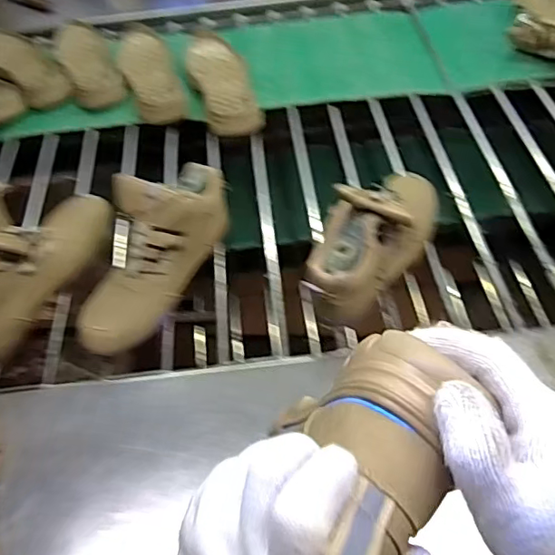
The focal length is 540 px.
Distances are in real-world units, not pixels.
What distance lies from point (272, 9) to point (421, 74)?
37.0cm

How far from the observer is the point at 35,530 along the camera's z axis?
513 mm

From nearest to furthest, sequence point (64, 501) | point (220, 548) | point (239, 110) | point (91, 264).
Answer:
1. point (220, 548)
2. point (64, 501)
3. point (91, 264)
4. point (239, 110)

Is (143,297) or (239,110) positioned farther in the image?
(239,110)

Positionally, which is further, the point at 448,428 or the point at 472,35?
the point at 472,35

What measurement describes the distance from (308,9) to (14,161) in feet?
2.172

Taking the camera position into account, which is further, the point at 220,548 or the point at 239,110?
the point at 239,110

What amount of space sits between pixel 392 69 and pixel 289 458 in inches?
32.94

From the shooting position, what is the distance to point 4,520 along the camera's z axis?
0.518m

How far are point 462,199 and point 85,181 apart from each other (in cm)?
57.0

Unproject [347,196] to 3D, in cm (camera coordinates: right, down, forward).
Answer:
(7.7, -9.3, 60.6)

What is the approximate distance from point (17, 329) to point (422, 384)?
0.517m

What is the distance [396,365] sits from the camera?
0.998ft

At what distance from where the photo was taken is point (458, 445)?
0.876 ft

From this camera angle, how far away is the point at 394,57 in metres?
0.955

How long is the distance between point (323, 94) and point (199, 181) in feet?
1.193

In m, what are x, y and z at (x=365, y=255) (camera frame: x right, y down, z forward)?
(0.095, -0.026, 0.604)

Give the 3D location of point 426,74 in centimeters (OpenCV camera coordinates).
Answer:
(26.1, -35.9, 94.8)

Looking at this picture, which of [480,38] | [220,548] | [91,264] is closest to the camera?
[220,548]

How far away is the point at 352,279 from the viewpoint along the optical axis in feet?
1.975

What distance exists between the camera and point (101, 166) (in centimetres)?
85.1

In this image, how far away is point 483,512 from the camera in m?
0.278

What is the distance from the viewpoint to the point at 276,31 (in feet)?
3.444
